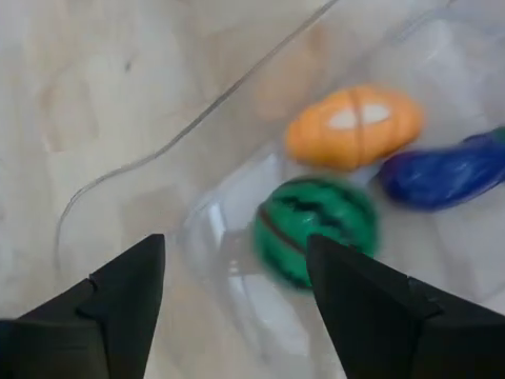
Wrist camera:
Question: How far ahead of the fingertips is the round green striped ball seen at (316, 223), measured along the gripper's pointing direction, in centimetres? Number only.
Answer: 5.7

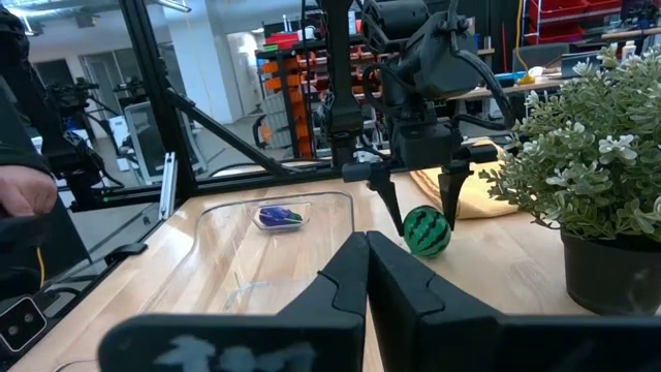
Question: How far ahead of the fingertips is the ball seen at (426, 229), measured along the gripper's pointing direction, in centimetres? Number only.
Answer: 25.5

